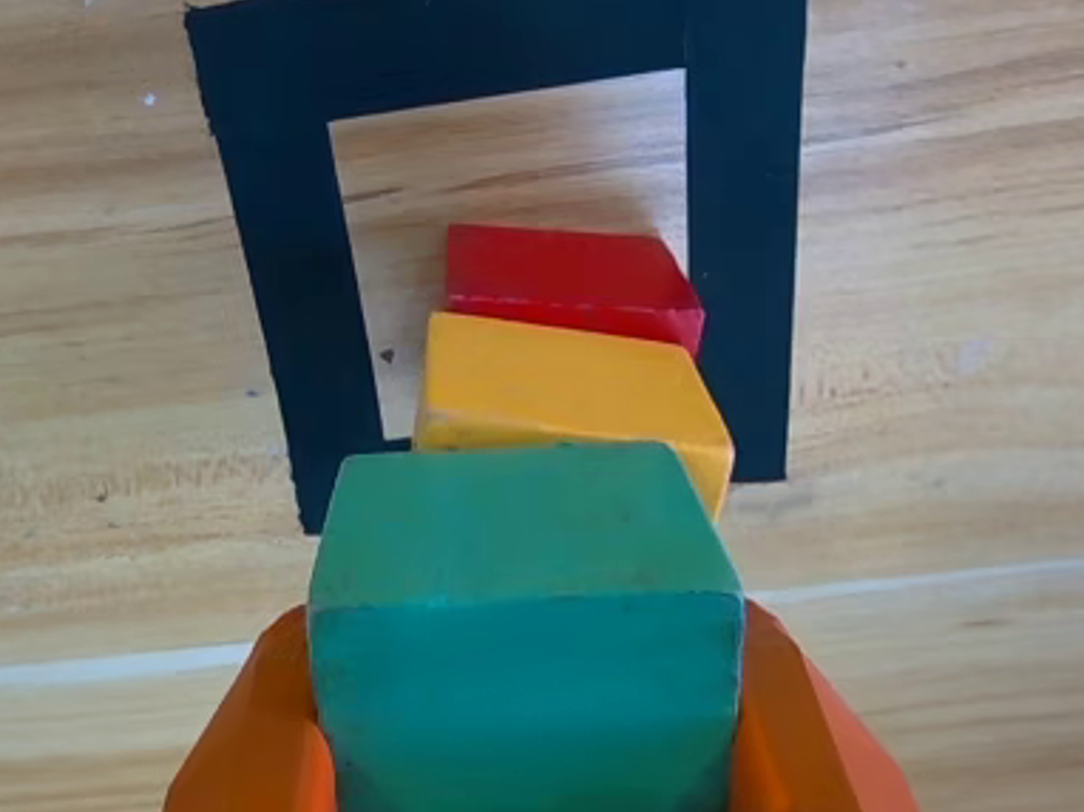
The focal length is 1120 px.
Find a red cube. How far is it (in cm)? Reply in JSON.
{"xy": [591, 282], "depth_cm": 18.1}
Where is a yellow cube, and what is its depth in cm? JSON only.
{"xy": [500, 381], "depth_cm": 15.3}
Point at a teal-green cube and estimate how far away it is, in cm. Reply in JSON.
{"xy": [526, 611], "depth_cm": 10.8}
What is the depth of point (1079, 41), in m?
0.186
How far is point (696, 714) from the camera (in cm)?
11.2
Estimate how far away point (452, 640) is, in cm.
10.8
